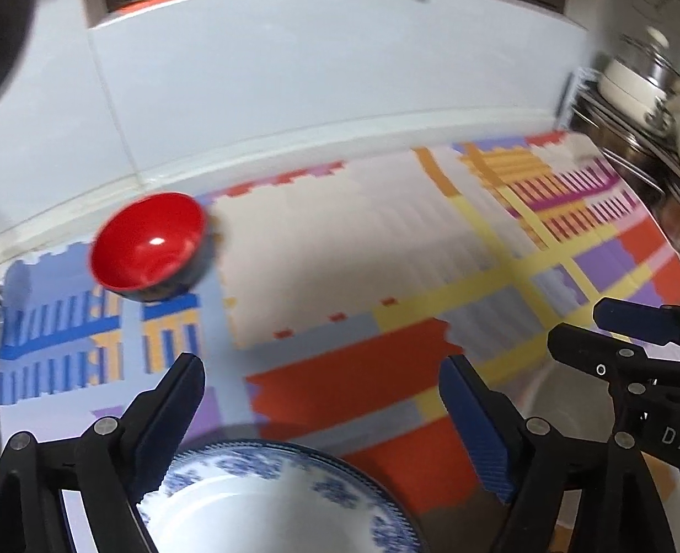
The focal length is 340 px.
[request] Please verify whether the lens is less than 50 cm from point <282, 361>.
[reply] yep
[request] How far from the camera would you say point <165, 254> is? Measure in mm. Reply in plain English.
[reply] Point <165, 254> lies at roughly 311 mm from the camera.
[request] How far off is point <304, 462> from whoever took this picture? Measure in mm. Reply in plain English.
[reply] The z-distance from the camera to point <304, 462> is 196 mm.
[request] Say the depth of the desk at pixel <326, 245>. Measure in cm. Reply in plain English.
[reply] From the viewpoint of this photo, the desk at pixel <326, 245> is 34.0 cm away.
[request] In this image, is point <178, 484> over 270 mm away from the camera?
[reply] nope
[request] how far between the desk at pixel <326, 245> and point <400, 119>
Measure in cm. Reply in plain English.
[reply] Measured point to point, the desk at pixel <326, 245> and point <400, 119> are 21.5 cm apart.
